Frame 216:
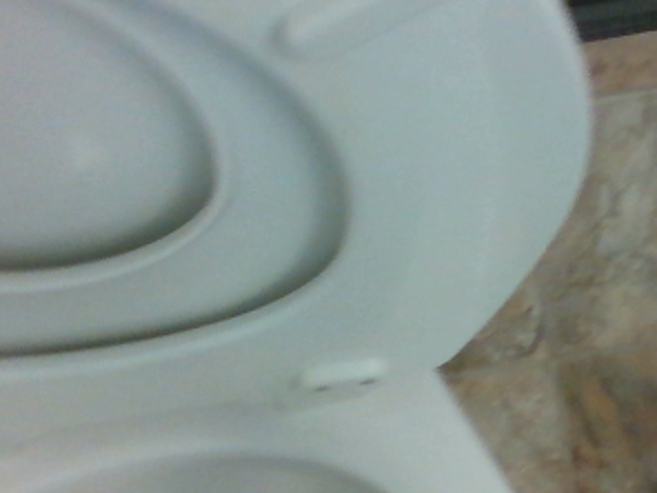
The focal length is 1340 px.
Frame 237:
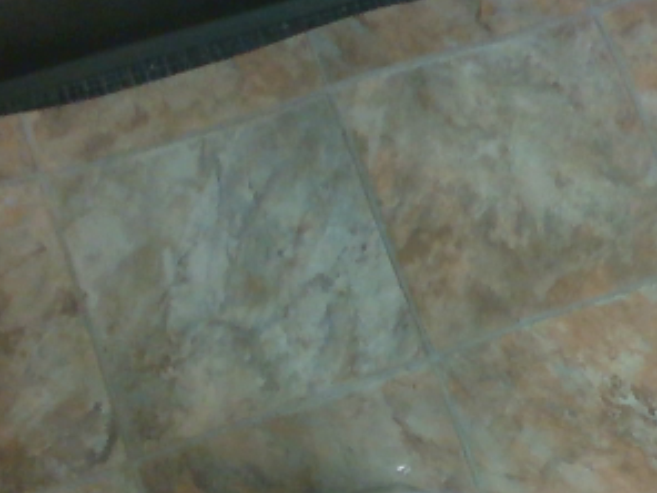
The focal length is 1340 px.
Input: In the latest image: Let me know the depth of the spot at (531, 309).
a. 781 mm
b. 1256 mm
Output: a
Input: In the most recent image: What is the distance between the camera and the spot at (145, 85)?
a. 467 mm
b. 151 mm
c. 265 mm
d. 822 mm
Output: d
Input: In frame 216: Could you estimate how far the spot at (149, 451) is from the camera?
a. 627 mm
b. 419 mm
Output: a
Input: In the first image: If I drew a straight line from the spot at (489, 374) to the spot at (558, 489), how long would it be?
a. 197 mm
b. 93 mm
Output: b
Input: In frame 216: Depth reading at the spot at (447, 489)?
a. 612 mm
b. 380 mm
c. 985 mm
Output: a
